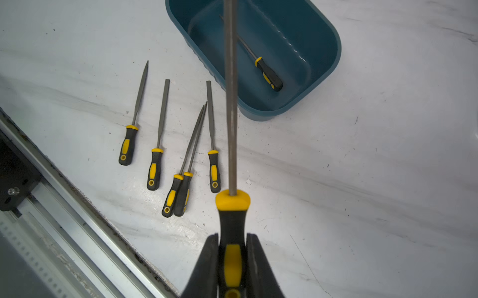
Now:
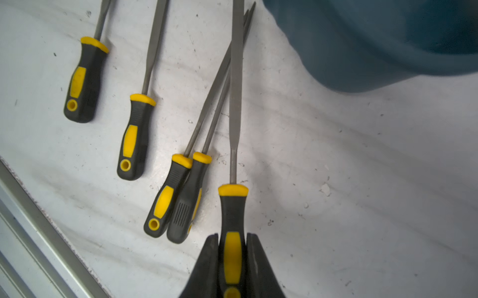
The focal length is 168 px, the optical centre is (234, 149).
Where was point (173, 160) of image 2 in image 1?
[174, 177]
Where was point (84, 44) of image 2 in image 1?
[127, 128]
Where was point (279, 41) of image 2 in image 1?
[219, 116]
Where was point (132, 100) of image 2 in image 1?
[152, 151]
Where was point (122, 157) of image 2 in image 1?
[149, 179]
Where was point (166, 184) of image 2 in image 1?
[172, 189]
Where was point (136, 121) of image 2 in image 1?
[155, 161]
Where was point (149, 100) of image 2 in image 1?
[161, 150]
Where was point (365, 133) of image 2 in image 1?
[263, 153]
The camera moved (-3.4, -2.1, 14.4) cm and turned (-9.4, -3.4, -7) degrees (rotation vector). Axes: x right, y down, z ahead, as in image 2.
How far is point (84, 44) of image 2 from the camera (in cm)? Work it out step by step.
Match in image 1: (127, 128)
Lens distortion: small, but non-square pixels can throw off triangulation
Depth ≈ 12.8 cm
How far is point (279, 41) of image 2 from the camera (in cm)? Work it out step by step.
Match in image 1: (219, 116)
Lens distortion: small, but non-square pixels can throw off triangulation
Depth ≈ 13.0 cm
